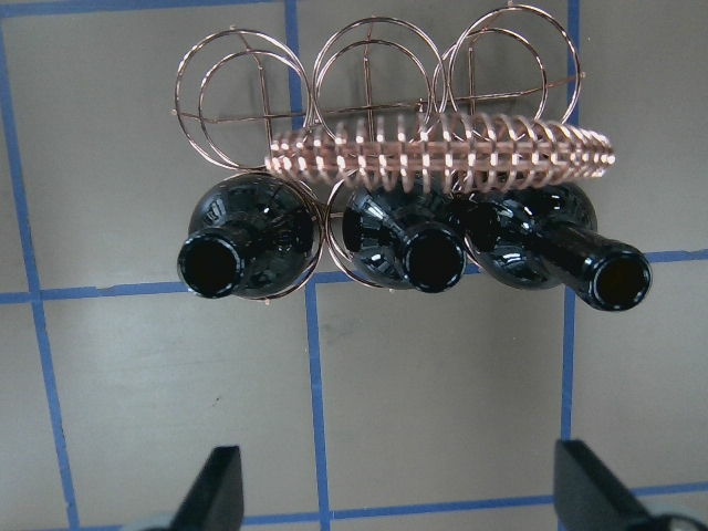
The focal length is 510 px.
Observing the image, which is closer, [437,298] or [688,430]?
[437,298]

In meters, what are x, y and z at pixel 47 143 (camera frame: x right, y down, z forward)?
(-0.263, -0.100, 0.427)

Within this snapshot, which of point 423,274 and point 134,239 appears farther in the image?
point 134,239

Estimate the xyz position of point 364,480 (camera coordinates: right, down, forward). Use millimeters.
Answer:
(4, 212, 494)

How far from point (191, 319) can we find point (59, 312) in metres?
0.117

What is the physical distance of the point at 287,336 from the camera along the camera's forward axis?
0.465m

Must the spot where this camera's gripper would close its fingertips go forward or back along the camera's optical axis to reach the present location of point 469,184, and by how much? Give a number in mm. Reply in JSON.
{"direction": "back", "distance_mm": 31}

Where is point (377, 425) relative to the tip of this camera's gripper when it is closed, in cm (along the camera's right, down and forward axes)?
(0.5, 9.5, 32.5)

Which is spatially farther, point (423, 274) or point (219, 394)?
point (219, 394)

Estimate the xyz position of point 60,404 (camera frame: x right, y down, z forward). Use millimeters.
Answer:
(-277, 131, 470)

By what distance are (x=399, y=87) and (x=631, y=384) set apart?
0.350m

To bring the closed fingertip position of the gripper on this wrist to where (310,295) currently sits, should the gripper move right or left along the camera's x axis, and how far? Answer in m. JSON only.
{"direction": "left", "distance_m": 0.056}

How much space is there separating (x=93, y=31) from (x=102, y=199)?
13.6cm

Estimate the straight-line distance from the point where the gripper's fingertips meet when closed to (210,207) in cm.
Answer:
17.7

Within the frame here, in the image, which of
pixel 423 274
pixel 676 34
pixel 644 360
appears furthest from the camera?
pixel 644 360

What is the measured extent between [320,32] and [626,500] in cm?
40.1

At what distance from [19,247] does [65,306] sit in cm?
6.4

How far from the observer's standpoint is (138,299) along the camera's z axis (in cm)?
45.5

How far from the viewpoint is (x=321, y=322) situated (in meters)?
0.464

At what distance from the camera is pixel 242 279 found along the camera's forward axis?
0.200 meters

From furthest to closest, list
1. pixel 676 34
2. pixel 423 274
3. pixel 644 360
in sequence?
pixel 644 360 → pixel 676 34 → pixel 423 274

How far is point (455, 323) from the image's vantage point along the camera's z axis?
1.537 feet

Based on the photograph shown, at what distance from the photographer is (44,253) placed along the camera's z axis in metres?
0.444

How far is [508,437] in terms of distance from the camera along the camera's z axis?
49.1 cm

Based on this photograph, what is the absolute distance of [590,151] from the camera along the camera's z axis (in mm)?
130

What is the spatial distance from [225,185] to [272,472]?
0.322m

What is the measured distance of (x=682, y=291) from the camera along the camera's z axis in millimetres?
470
